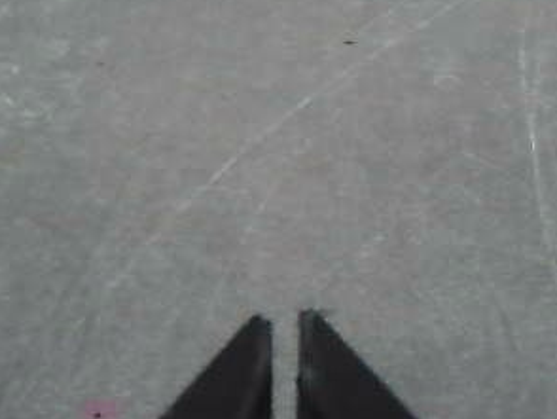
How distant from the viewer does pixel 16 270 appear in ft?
0.983

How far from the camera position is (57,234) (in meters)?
0.315

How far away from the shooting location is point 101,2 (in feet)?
1.525

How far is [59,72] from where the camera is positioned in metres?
0.403

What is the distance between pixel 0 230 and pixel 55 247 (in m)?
0.022

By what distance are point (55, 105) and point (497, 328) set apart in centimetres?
21.2

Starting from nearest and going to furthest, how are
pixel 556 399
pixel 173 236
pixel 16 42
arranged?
1. pixel 556 399
2. pixel 173 236
3. pixel 16 42

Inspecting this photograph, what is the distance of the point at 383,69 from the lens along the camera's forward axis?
1.423 feet

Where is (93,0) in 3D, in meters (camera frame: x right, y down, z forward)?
(-0.102, -0.115, 0.466)

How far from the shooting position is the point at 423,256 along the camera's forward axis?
1.061 feet

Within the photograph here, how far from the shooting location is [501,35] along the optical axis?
47.6 centimetres

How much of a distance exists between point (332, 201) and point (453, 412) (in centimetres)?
10.5

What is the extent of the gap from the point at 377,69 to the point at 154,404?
232mm

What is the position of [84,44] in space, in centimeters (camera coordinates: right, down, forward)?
(-9.8, -8.3, 42.7)

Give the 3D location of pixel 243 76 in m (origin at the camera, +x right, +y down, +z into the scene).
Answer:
(-0.017, -0.065, 0.415)

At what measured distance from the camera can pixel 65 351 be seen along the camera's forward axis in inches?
10.78

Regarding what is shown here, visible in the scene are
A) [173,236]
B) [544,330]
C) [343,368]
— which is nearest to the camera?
[343,368]

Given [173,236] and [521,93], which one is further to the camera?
[521,93]

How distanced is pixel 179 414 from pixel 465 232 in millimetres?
255

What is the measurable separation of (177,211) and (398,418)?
9.57 inches

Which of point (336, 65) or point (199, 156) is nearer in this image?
point (199, 156)

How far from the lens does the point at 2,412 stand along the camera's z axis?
255mm

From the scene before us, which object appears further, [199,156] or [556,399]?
[199,156]
